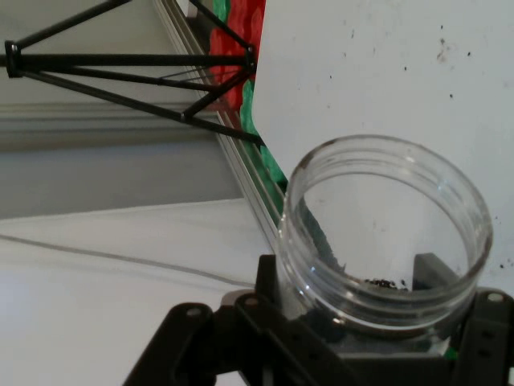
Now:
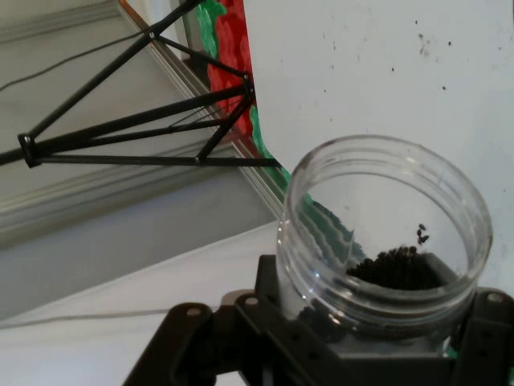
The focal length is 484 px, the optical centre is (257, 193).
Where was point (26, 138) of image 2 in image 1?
[13, 47]
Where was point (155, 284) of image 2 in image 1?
[108, 228]
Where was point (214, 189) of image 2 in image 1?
[188, 152]
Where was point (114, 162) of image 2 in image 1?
[98, 96]
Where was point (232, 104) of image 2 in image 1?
[227, 73]
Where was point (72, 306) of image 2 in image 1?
[18, 229]
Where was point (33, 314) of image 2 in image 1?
out of view
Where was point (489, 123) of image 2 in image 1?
[486, 138]
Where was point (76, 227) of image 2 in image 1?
[39, 153]
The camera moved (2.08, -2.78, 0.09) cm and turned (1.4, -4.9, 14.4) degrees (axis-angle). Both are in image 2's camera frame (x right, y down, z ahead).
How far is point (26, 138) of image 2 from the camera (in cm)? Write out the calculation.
Match in image 1: (13, 47)
Lens distortion: small
Corrected for the turn = (13, 47) rotated by (-1.4, 4.9, -14.4) degrees = (38, 122)
Shift in y = 122 - 138 = -16 px
Pixels from centre = 122 - 193 = -71 px
Depth = (focal length * move down - pixels from centre * move ahead) / shift = (484 * (-2.78) - (-71) * 0.09) / (-16) = (-1345.52 - (-6.39)) / (-16) = -1339.13 / (-16) = 83.7 cm
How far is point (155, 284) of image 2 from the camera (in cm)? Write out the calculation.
Match in image 1: (108, 228)
Lens distortion: small
Corrected for the turn = (108, 228) rotated by (-1.4, 4.9, -14.4) degrees = (166, 269)
Shift in y = 269 - 284 = -15 px
Pixels from centre = 269 - 193 = 76 px
Depth = (focal length * move down - pixels from centre * move ahead) / shift = (484 * (-2.78) - 76 * 0.09) / (-15) = (-1345.52 - 6.84) / (-15) = -1352.36 / (-15) = 90.2 cm
